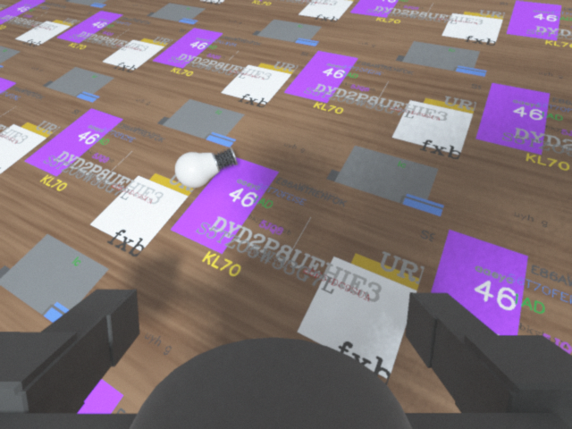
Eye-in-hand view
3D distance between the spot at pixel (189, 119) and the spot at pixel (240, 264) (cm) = 14.7
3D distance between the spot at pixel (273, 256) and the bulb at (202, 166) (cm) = 7.6
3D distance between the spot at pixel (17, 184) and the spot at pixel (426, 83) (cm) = 33.4
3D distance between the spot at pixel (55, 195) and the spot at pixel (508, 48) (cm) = 39.4
